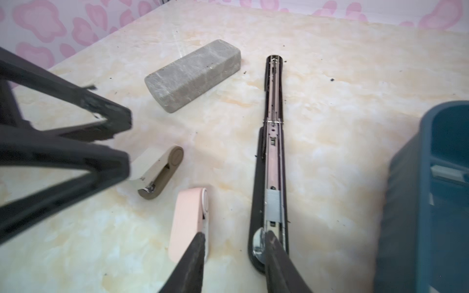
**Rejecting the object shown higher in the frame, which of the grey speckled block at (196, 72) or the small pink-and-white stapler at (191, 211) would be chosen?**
the small pink-and-white stapler

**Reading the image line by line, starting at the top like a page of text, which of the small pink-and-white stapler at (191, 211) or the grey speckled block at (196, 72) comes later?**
the small pink-and-white stapler

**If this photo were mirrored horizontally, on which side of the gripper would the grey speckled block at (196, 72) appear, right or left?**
right

